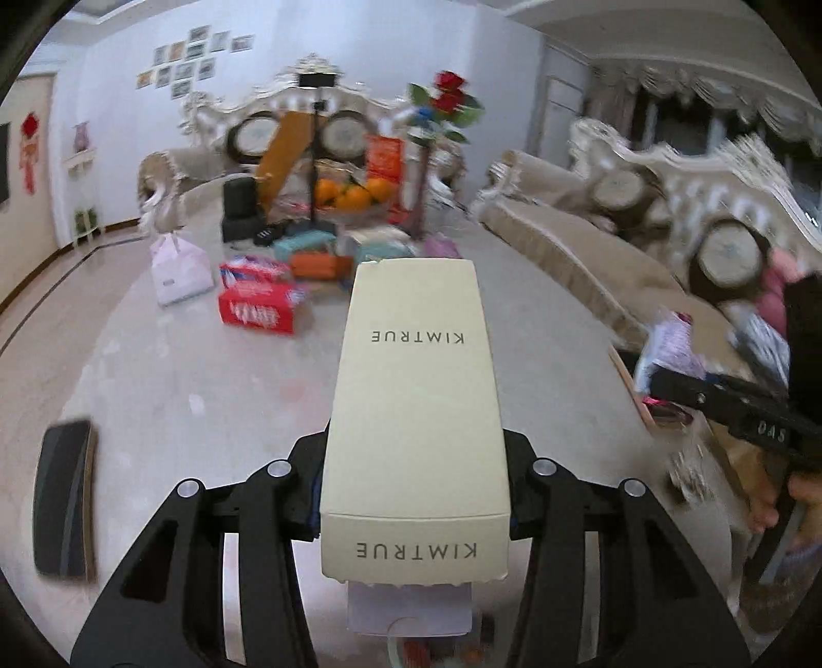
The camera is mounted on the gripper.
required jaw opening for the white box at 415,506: 4 cm.
